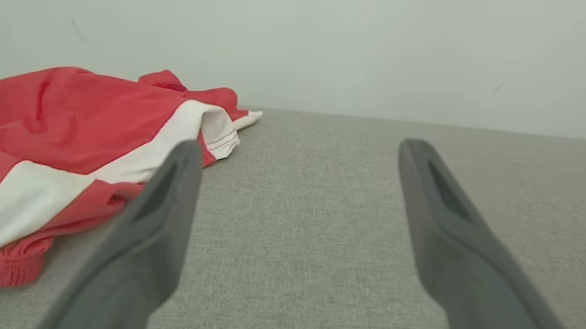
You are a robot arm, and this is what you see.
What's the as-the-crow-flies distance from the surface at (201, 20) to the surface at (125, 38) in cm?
10.9 centimetres
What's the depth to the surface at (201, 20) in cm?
65.1 centimetres
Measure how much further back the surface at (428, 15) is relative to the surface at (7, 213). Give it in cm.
38.4 centimetres
